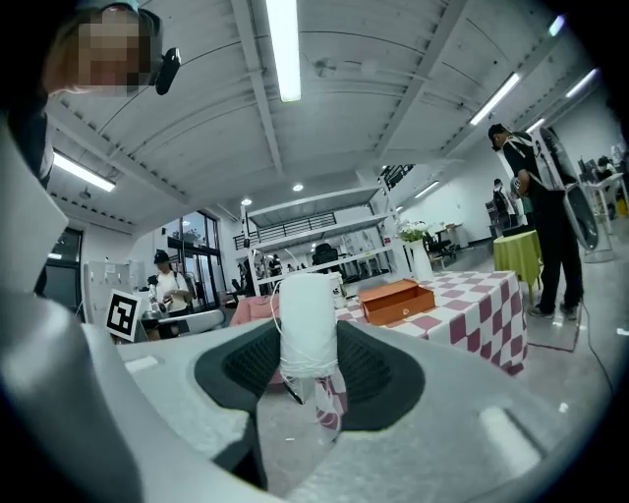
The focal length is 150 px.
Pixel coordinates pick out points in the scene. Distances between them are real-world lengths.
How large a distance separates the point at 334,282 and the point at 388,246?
136.3cm

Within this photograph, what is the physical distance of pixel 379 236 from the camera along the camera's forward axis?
2.355 meters

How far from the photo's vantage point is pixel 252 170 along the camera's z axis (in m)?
2.293

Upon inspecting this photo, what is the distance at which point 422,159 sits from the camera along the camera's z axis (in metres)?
2.631

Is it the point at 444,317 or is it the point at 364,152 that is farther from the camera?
the point at 364,152

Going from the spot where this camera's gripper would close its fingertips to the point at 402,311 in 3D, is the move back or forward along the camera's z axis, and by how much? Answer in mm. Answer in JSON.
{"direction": "forward", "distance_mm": 313}

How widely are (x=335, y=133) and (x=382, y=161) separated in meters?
1.194

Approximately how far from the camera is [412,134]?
210.8 centimetres

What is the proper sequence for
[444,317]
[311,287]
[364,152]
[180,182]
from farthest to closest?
[364,152] → [180,182] → [444,317] → [311,287]

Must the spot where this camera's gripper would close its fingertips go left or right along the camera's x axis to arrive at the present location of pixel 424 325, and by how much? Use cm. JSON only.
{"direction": "right", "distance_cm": 31.9}

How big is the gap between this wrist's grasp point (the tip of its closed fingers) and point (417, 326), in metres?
0.420

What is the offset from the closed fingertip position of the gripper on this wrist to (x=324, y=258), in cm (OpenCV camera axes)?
(23.6, 14.7, 266.7)

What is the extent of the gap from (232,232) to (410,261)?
303.62 inches

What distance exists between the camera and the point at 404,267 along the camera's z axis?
2105 mm

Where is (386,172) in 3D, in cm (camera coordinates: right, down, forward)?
(285.6, -292.8, 501.2)

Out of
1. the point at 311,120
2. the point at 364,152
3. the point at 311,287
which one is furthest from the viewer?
the point at 364,152

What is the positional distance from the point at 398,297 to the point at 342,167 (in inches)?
102.16

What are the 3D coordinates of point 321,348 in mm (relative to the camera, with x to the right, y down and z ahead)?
(6, 63, 83)

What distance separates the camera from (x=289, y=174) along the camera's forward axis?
2.445m

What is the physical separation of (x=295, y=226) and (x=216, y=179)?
511.6cm

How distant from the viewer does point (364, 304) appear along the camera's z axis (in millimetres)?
542

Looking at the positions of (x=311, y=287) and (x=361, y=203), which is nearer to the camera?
(x=311, y=287)

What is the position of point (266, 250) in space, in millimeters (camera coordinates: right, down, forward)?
(-639, 25, 2018)

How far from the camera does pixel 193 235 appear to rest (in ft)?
16.048

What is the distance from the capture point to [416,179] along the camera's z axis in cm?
400.6

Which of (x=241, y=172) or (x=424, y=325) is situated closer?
(x=424, y=325)

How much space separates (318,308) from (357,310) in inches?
25.25
